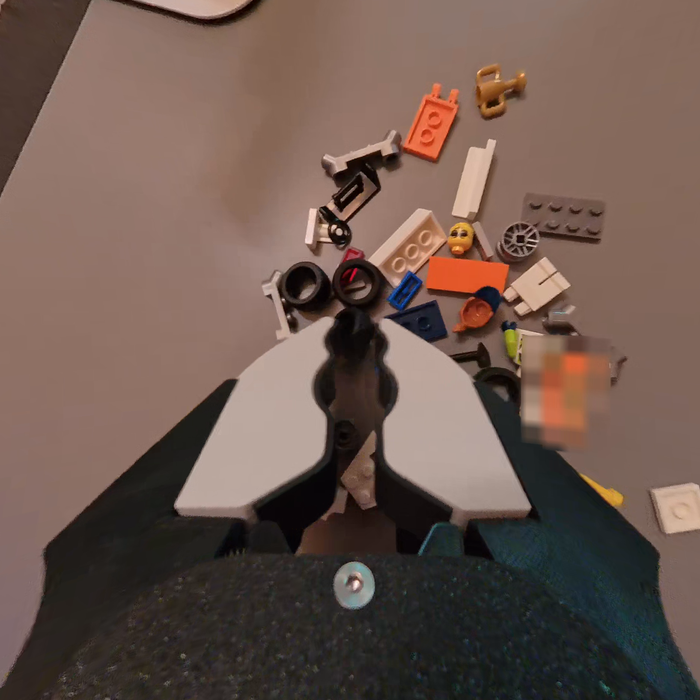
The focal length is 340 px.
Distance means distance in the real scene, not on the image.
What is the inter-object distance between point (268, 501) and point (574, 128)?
18.8 cm

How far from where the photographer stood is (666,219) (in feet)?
0.458

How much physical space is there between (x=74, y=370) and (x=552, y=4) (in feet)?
0.917

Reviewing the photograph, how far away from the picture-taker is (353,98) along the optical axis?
0.162 m

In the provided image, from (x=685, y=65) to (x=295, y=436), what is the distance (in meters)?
0.219

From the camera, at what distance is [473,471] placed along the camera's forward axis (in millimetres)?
70

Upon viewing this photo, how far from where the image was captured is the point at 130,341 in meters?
0.170

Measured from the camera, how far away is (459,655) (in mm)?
43

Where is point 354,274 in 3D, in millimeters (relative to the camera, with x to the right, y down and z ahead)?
(2, -34, 155)

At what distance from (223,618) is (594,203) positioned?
180 mm

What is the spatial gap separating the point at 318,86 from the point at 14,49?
0.168 metres

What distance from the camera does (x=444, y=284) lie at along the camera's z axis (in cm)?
14.6

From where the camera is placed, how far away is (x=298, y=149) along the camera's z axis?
0.164 meters

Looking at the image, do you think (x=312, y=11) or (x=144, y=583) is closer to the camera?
(x=144, y=583)

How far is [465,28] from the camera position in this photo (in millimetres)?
156

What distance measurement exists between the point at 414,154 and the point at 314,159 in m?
0.047

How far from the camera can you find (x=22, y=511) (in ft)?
0.563

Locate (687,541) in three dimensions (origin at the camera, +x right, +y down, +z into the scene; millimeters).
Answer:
(134, 76, 132)

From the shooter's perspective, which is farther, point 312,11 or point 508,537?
point 312,11

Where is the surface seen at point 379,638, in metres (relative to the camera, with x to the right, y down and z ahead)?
(0.004, 0.037, 0.044)
